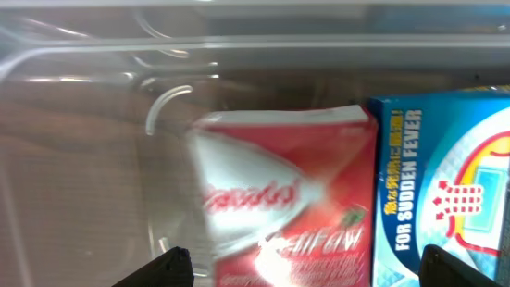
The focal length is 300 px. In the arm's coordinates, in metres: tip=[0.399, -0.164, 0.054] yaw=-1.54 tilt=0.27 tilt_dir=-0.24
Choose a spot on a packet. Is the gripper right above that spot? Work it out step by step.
Packet: at (284, 161)
Going straight down, the gripper lands at: (291, 227)
Offset right in the picture ~ -0.002 m
Offset up in the picture ~ 0.027 m
Picture right, in the arm's axes = (cos(yaw), sin(yaw)) = (cos(-1.54), sin(-1.54)) = (0.031, -1.000)
Picture up, in the arm's axes = (-sin(yaw), cos(yaw)) = (1.000, 0.031)
Move = offset right * picture right + offset up * picture up = -0.002 * (0.031, -1.000) + 0.027 * (1.000, 0.031) = (0.027, 0.003) m
New position = tip + move = (0.399, -0.164) + (0.027, 0.003) = (0.426, -0.161) m
Distance to move = sqrt(0.027**2 + 0.003**2) = 0.027 m
Lined up (within 0.02 m)? 0.027 >= 0.02, so no
